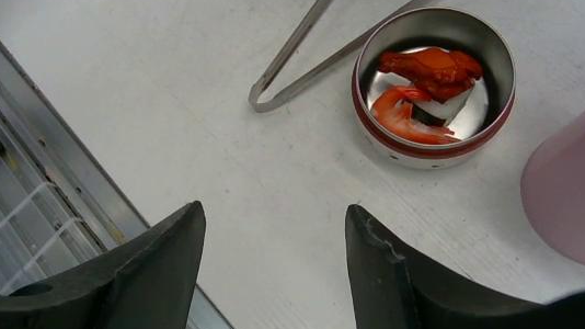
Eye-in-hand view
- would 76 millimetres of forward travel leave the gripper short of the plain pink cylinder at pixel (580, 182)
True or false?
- False
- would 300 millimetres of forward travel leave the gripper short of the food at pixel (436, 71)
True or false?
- False
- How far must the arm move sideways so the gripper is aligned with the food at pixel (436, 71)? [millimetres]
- Right: 106 millimetres
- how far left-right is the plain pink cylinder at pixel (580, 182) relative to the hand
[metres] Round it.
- Right: 0.16 metres
